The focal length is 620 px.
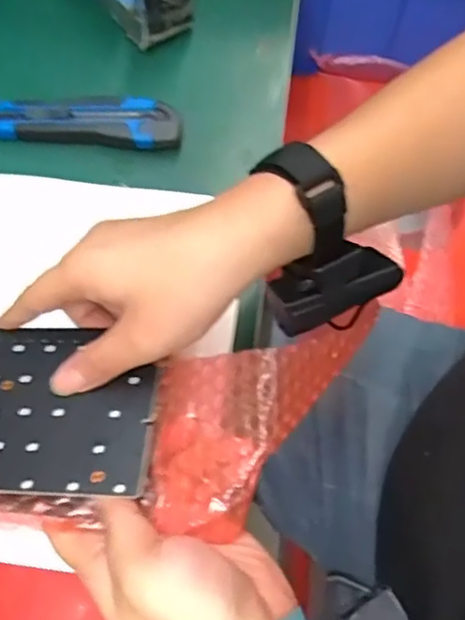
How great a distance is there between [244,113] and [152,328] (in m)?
0.259

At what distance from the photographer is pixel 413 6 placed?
118.2 cm

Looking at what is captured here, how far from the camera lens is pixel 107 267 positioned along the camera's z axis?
304mm

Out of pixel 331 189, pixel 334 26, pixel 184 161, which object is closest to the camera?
pixel 331 189

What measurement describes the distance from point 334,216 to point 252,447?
124 mm

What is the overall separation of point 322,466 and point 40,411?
10.37 inches

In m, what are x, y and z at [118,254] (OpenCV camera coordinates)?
(-0.056, -0.027, 0.303)

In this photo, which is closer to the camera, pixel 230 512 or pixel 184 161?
pixel 230 512

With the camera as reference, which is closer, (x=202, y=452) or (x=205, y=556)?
(x=205, y=556)

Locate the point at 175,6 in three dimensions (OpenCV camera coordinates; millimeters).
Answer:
(-45, -242, 481)

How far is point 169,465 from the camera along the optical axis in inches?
12.93

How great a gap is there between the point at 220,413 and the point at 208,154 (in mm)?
225

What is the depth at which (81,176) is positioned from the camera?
0.448 m

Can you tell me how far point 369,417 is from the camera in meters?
0.496

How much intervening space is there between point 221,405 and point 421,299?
855 millimetres

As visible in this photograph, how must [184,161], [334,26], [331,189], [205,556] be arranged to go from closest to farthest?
[205,556] → [331,189] → [184,161] → [334,26]

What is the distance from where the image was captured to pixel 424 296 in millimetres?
1101

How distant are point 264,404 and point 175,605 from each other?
9.7 centimetres

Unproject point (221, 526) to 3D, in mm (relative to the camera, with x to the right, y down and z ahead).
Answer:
(-6, 108, 316)

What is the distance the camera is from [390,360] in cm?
51.1

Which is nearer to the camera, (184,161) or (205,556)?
(205,556)

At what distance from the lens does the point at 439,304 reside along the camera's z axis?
110.6 centimetres

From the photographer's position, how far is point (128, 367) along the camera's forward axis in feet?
1.039
